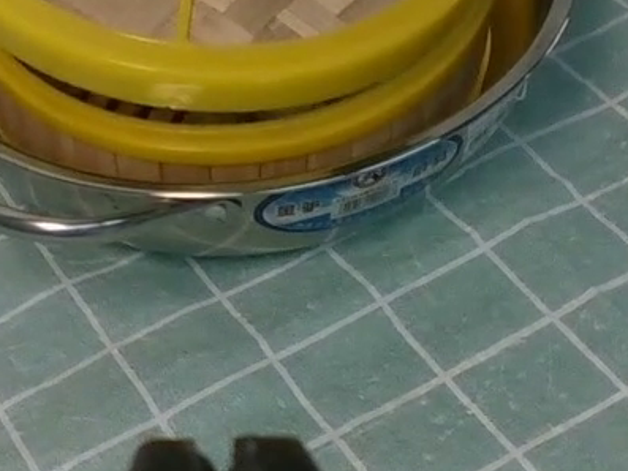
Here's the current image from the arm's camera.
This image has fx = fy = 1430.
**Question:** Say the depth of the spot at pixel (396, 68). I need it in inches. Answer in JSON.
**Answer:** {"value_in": 20.4}

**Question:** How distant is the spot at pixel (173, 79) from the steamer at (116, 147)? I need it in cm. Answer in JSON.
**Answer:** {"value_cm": 4.3}

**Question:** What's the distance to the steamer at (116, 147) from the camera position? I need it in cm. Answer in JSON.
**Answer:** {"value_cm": 50.6}

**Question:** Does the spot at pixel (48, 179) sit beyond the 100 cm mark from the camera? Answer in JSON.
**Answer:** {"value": false}

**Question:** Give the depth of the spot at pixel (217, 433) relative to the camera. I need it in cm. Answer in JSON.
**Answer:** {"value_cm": 50.0}

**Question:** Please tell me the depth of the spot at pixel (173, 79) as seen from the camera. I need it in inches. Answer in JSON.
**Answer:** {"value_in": 18.8}

